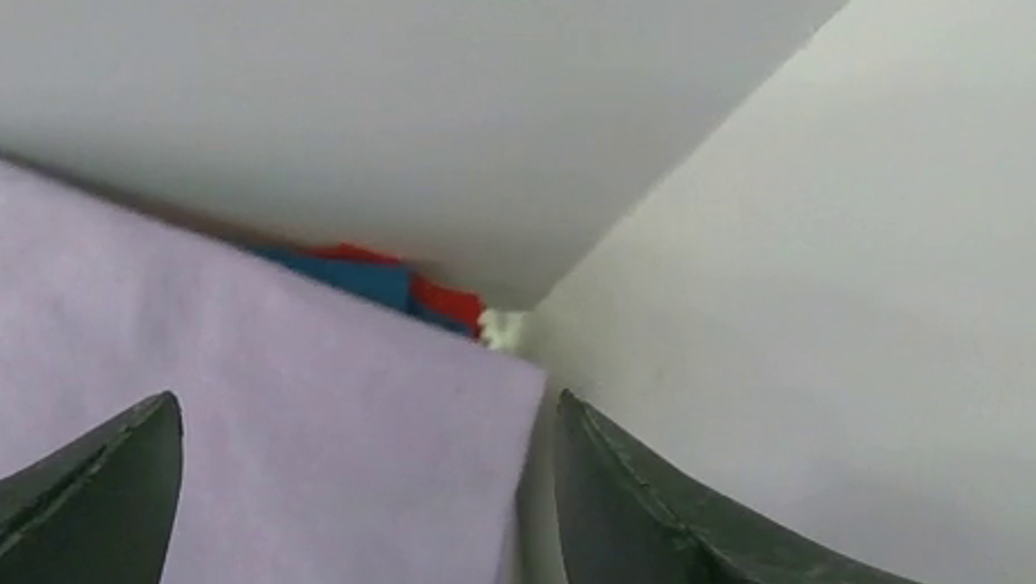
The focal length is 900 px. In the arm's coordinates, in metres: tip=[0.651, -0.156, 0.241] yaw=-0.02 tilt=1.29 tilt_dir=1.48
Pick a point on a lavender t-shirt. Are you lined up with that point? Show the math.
Lavender t-shirt: at (105, 382)
Spot straight below the gripper: (273, 545)
Error right in the image ~ -0.056 m
Error up in the image ~ 0.045 m
Image right, in the arm's axes = (cos(yaw), sin(yaw)) = (cos(-0.02), sin(-0.02)) = (1.000, -0.020)
Image up, in the arm's axes = (-sin(yaw), cos(yaw)) = (0.020, 1.000)
Move = error right * image right + error up * image up = -0.056 * (1.000, -0.020) + 0.045 * (0.020, 1.000) = (-0.055, 0.046) m
Target = tip + move = (0.651, -0.156) + (-0.055, 0.046) = (0.596, -0.110) m
Length of the move = sqrt((-0.055)**2 + 0.046**2) = 0.072 m
Lined up (within 0.02 m)? 0.072 >= 0.02, so no
